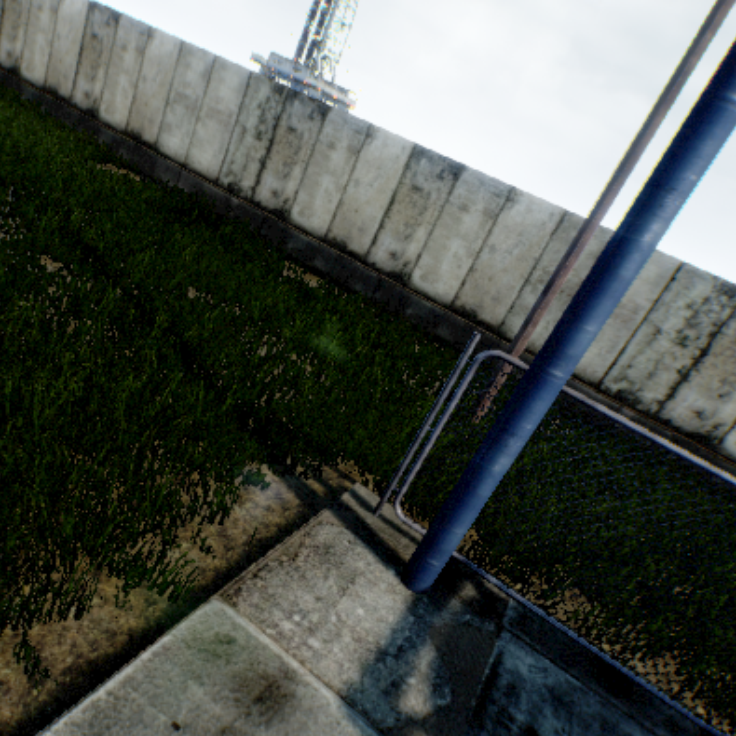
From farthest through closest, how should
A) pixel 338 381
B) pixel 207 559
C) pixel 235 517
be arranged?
pixel 338 381
pixel 235 517
pixel 207 559

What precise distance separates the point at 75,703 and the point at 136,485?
6.72ft

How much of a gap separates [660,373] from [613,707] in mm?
8999

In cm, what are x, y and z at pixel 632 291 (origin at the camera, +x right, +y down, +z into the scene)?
(529, -150, 1299)

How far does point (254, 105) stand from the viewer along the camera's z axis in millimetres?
15608

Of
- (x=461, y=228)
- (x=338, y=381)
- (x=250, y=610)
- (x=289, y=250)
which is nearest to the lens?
(x=250, y=610)

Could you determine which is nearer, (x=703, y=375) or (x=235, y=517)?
(x=235, y=517)

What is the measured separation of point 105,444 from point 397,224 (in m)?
10.7

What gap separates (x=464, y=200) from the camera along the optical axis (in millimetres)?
13976

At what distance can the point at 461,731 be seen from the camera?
4.30 m

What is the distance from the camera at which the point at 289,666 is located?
13.4 ft

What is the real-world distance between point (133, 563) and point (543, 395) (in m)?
3.48

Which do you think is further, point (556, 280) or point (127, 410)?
point (556, 280)

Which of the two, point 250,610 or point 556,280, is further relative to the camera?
point 556,280

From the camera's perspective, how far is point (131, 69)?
16.9m

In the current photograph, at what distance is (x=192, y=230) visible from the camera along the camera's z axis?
41.9ft

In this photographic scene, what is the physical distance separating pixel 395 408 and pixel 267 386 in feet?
6.86

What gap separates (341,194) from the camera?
593 inches

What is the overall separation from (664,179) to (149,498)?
4.59 metres

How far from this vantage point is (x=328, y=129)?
14942mm

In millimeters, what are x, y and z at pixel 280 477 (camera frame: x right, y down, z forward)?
(-996, 1237, 6521)

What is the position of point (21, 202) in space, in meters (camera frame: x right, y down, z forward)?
(-6.08, -2.89, 10.00)

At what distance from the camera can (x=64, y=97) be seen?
18042 millimetres
